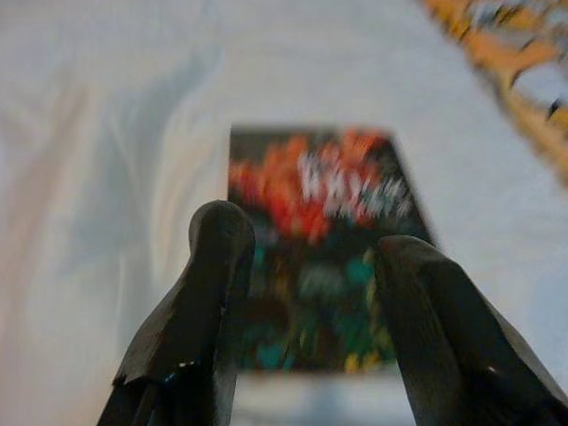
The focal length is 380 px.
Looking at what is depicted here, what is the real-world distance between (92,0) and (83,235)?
0.36 metres

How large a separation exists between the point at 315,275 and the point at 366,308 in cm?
3.5

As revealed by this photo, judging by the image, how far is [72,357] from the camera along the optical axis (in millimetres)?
189

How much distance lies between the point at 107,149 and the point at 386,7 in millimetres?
474

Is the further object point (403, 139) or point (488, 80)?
point (488, 80)

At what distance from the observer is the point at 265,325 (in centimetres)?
20.9

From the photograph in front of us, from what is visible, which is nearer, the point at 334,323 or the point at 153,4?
the point at 334,323

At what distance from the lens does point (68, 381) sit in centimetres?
18.2

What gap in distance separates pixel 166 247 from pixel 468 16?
22.90 inches

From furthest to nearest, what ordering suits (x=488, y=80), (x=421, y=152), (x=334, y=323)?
(x=488, y=80), (x=421, y=152), (x=334, y=323)

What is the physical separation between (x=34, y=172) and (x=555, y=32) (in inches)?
27.82

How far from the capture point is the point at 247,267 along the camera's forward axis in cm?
9.3

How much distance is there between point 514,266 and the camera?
26.5 centimetres

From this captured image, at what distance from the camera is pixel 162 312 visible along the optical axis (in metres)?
0.07

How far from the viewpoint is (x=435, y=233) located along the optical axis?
0.27m

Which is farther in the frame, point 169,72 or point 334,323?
point 169,72

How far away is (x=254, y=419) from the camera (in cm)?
18.4

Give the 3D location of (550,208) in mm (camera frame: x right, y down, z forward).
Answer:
(222, -3, 312)

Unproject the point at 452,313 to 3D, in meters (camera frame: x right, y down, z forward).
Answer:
(0.029, 0.018, 0.065)

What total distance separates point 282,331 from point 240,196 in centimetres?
10.3

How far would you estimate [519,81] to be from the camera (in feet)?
1.47

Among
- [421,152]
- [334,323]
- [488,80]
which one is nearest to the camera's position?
[334,323]

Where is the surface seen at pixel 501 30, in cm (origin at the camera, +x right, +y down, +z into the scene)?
(31.7, -26.6, 54.6)
